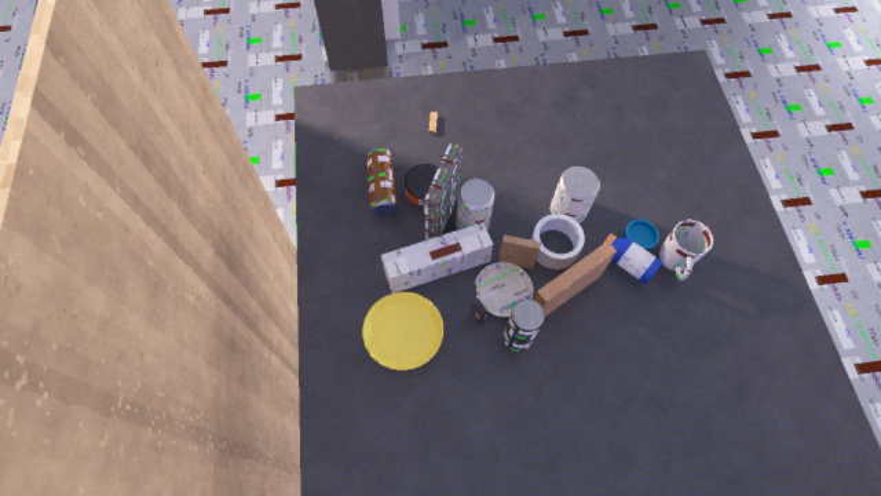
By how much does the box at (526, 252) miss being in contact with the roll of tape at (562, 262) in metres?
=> 0.009 meters
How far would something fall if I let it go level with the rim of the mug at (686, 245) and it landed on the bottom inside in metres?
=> 0.085 meters
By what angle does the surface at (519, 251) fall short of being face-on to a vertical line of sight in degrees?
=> 89 degrees
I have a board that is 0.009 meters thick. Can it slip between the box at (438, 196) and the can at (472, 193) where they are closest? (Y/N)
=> Y
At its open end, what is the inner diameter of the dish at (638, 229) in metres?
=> 0.058 meters
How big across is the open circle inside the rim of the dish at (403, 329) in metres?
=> 0.142 meters
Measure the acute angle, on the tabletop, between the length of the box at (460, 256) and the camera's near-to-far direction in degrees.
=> 69 degrees
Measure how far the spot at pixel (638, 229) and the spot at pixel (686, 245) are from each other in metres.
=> 0.096 meters
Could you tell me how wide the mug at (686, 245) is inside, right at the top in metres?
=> 0.068 meters
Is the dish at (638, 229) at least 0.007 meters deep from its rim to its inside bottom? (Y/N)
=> Y
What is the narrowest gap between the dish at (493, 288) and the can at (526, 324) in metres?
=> 0.010 meters
